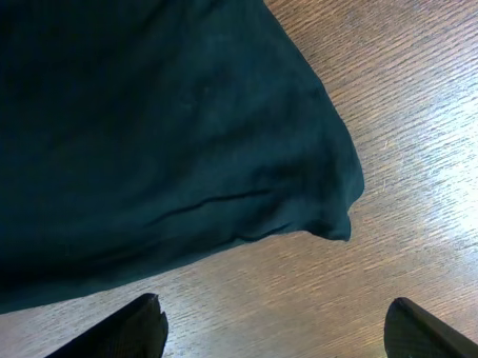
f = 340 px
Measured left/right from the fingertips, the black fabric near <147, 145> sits 67 mm left.
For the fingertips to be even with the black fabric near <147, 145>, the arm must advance 98 mm.
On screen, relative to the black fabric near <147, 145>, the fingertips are lower.
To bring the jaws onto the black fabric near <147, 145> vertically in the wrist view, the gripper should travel 18 mm up.
